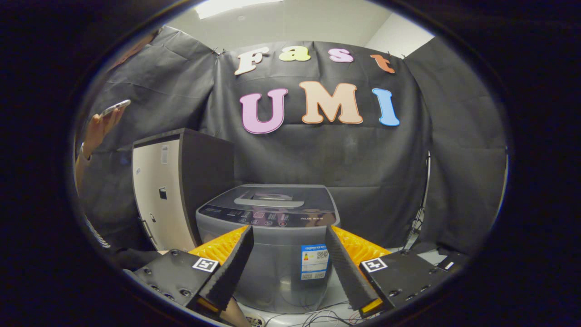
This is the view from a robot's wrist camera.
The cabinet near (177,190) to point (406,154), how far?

1.035 m

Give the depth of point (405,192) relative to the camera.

0.691 m

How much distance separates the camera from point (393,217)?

0.713 m

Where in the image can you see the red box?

red box not visible

